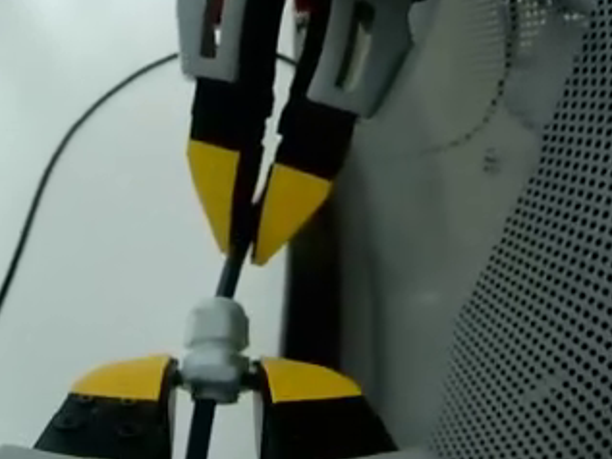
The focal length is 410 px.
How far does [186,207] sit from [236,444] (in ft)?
0.618

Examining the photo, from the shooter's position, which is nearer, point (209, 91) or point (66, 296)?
point (209, 91)

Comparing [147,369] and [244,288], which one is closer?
[147,369]

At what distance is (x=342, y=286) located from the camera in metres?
0.270

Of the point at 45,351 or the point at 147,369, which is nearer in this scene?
the point at 147,369

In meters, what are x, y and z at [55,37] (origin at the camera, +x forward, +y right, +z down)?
(0.577, -0.447, -0.348)

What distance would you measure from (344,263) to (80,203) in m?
0.247

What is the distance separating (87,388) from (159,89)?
404mm

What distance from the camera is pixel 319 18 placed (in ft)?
0.372

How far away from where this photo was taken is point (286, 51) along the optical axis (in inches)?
16.19

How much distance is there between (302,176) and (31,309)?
28.1 centimetres

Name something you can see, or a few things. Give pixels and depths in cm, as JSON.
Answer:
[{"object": "gland", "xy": [211, 348], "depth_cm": 11.4}]

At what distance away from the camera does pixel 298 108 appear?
122 millimetres

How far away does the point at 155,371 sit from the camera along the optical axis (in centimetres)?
9.6

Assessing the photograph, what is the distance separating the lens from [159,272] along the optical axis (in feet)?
0.944

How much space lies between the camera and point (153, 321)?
0.875 ft

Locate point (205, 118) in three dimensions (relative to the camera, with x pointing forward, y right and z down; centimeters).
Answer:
(13.2, -3.4, -3.8)

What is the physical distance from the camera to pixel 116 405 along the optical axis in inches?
3.04
